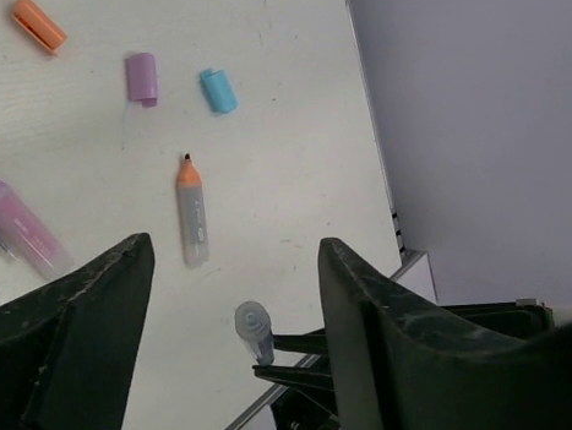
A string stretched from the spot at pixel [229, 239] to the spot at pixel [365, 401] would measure 412 mm.
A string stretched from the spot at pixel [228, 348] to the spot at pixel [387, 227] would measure 338 mm.
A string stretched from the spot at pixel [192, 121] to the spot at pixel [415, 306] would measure 397 mm.
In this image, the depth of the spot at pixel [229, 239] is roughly 495 mm.
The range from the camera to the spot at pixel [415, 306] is 93 mm.
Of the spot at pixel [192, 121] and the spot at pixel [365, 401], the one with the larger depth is the spot at pixel [192, 121].
